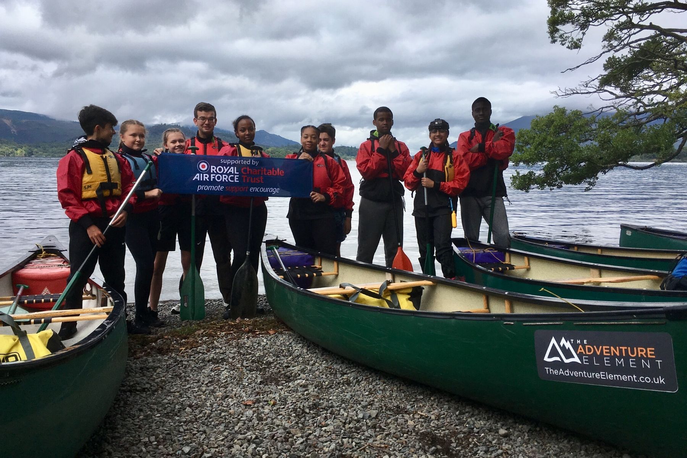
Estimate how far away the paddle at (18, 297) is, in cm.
432.0
